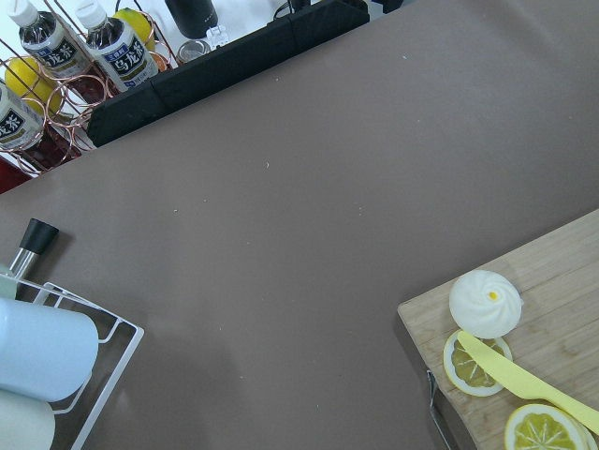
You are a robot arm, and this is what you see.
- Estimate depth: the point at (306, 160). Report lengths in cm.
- 50.6 cm
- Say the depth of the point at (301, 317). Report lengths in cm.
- 43.7 cm
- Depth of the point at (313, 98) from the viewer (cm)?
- 53.7 cm
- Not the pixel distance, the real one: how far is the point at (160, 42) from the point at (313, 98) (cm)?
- 30.8 cm
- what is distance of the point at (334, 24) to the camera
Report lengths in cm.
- 55.8 cm
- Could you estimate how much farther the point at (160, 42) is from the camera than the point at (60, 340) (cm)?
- 34.0 cm
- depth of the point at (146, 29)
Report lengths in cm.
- 63.2 cm
